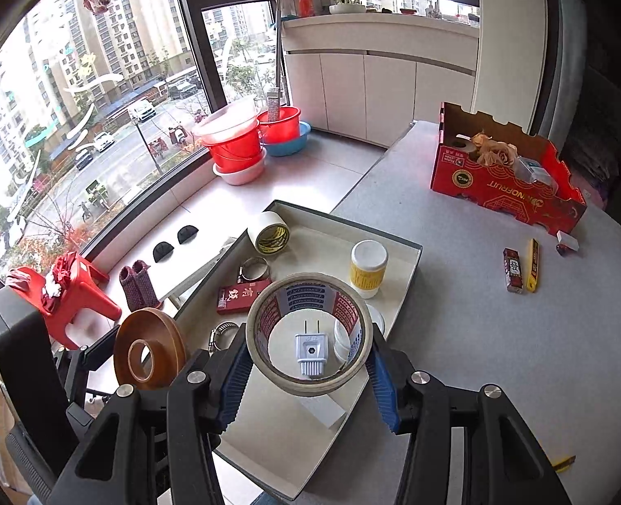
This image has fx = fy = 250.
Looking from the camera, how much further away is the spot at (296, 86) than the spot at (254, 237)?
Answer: 111.3 cm
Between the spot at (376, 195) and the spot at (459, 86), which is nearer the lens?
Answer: the spot at (376, 195)
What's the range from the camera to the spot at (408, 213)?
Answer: 35.0 cm
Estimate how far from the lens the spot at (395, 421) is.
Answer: 5.9 cm
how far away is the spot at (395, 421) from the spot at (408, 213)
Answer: 33.2 cm
